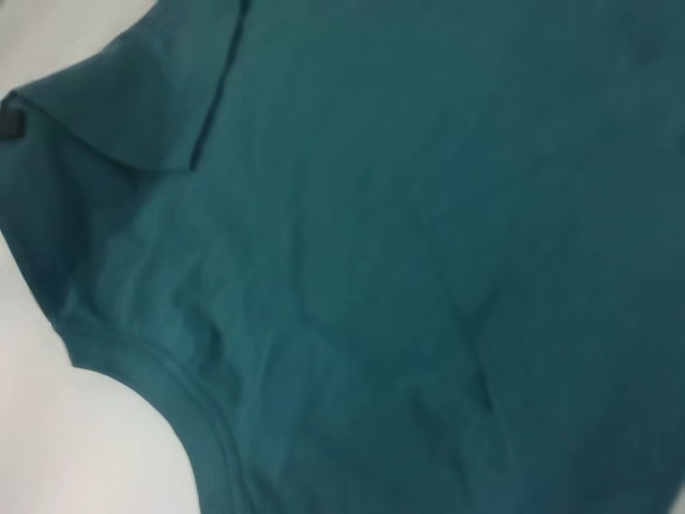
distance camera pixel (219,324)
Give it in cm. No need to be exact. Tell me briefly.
Measured from the camera, pixel (219,324) is 36 cm away.
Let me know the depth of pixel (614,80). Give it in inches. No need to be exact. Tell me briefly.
The camera is separated from pixel (614,80) by 11 in.
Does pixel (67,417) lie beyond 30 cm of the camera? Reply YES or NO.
YES.
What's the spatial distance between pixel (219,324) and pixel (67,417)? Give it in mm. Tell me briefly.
The Euclidean distance from pixel (219,324) to pixel (67,417) measures 126 mm.
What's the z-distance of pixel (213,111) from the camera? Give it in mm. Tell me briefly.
The estimated depth of pixel (213,111) from the camera is 445 mm.
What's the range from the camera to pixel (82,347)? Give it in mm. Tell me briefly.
Relative to the camera, pixel (82,347) sits at a depth of 411 mm.
